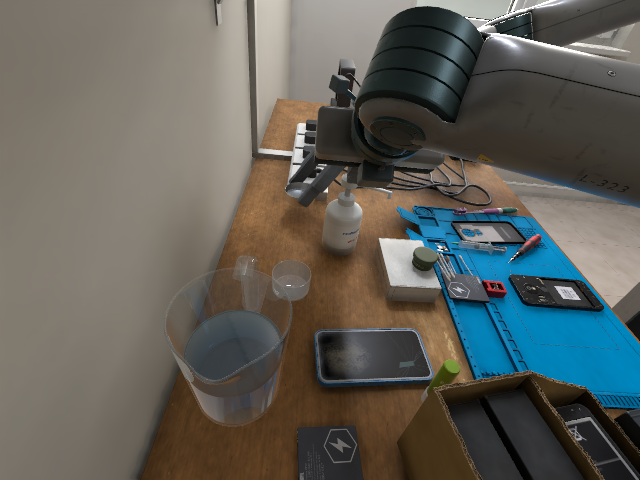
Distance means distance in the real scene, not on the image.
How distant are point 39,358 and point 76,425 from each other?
75mm

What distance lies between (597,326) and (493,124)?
1.778 ft

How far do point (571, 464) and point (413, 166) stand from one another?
0.958ft

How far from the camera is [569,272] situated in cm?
63.8

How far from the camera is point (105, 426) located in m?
0.274

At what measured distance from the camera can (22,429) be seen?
0.188 meters

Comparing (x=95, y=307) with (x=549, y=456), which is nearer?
(x=95, y=307)

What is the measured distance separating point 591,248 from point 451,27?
244.4 cm

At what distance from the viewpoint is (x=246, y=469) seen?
34.1 cm

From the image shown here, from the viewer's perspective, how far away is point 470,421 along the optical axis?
294 millimetres

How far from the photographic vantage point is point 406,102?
194 mm

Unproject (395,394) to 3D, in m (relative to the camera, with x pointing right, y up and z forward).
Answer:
(0.097, -0.198, 0.418)

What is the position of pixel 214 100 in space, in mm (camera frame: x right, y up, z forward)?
(-162, 215, 502)

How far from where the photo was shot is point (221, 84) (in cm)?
53.3

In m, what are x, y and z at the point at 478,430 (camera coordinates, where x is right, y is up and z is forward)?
(0.140, -0.169, 0.289)

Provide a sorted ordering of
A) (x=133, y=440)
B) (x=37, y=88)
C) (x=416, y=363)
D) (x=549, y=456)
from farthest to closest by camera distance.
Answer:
(x=416, y=363) > (x=133, y=440) > (x=549, y=456) > (x=37, y=88)

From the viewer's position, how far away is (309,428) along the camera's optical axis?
0.373m

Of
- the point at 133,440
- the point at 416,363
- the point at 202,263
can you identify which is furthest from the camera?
the point at 202,263

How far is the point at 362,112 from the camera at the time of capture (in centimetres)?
22.1

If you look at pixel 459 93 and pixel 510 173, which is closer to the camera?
pixel 459 93

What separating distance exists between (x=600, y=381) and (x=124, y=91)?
66.7 cm

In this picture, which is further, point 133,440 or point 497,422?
point 133,440

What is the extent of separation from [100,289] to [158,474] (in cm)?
21.4
